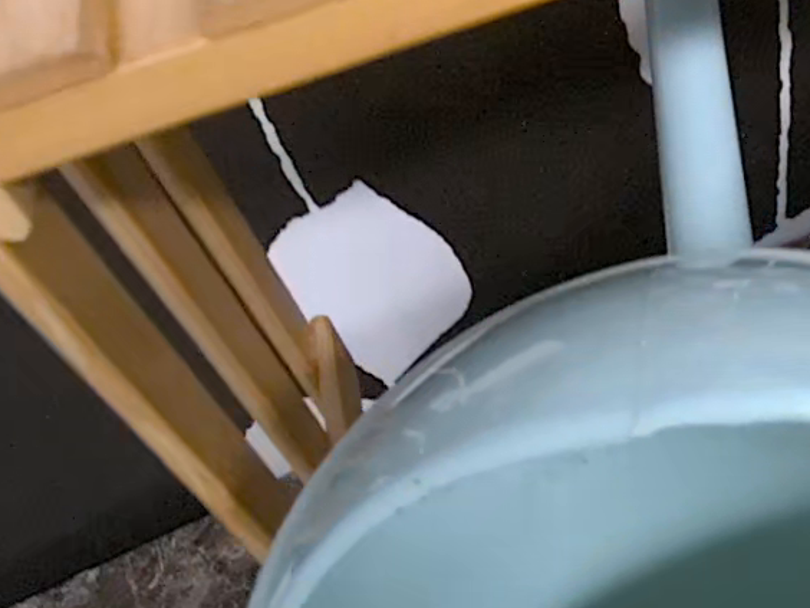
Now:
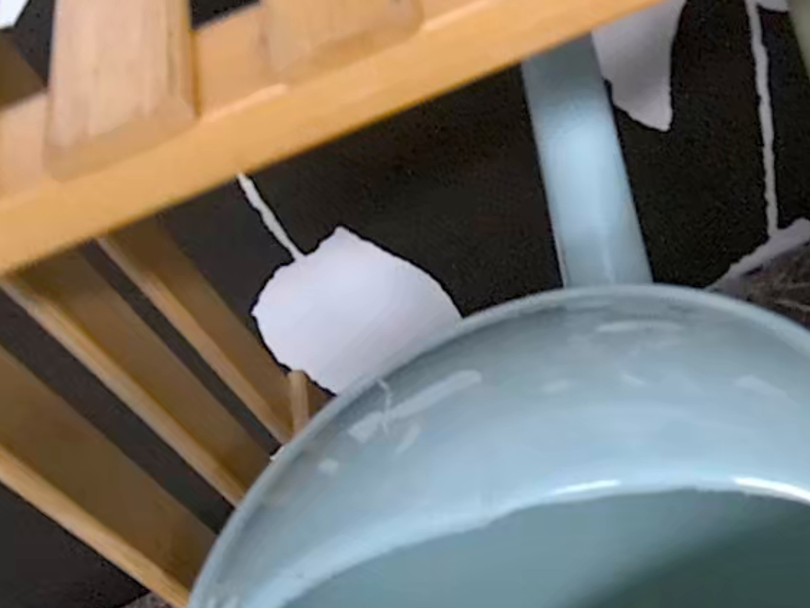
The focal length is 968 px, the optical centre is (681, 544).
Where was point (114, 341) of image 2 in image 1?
[174, 256]
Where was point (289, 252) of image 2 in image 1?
[304, 202]
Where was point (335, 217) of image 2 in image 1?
[354, 169]
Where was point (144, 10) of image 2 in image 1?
out of view
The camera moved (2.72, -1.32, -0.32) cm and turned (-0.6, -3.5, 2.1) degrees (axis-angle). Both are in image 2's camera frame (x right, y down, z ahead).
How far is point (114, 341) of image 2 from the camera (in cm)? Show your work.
Match in image 1: (174, 256)
Lens distortion: small, but non-square pixels can throw off triangulation
Depth by eye ≈ 19.5 cm
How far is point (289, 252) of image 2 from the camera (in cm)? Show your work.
Match in image 1: (304, 202)
Lens distortion: small, but non-square pixels can throw off triangulation
Depth by eye ≈ 37.7 cm
